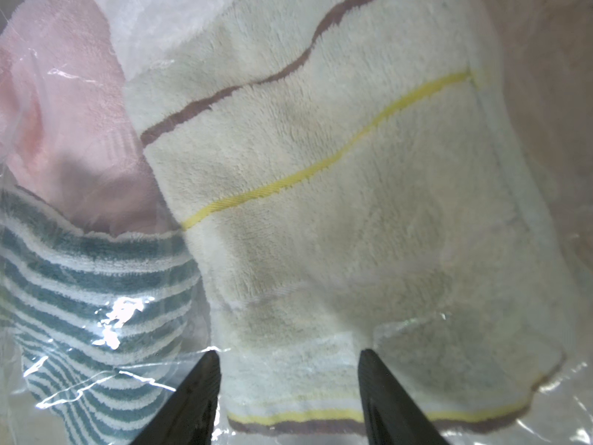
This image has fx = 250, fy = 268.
From the viewpoint of this photo, the point at x=558, y=87 is 105 mm away.
In camera coordinates, the point at x=244, y=118 has a depth of 114 mm.
The camera sees the point at x=359, y=197 at a depth of 107 mm.
The camera sees the point at x=219, y=156 at a depth of 121 mm.
The camera is separated from the point at x=325, y=308 by 115 mm.
From the viewpoint of this photo, the point at x=331, y=19 is 99 mm away.
In camera coordinates, the point at x=281, y=189 has a depth of 118 mm.
